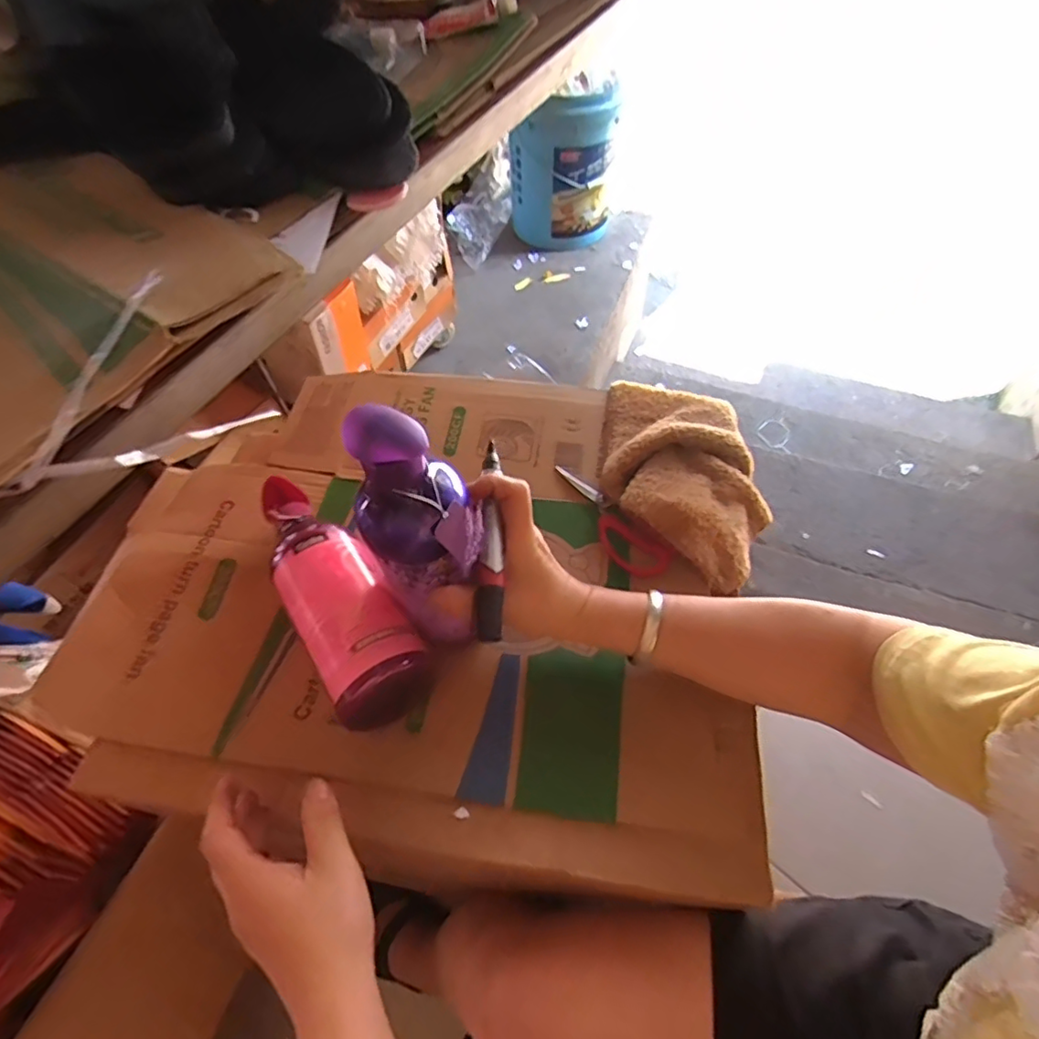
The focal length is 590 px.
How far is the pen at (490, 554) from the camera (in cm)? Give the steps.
Edge pixels: (492, 441), (487, 642)
True size across the view ≈ 14.1 cm
Size in the image = √((492 − 487)² + (642 − 441)²) = 201 px
Distance = focal length × true size / size in the image = 590 × 14.1 / 201 = 41.4 cm
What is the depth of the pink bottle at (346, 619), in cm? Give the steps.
Edge pixels: (280, 477), (396, 720)
True size across the view ≈ 21.8 cm
Size in the image = √((396 − 280)² + (720 − 477)²) = 269 px
Distance = focal length × true size / size in the image = 590 × 21.8 / 269 = 47.8 cm
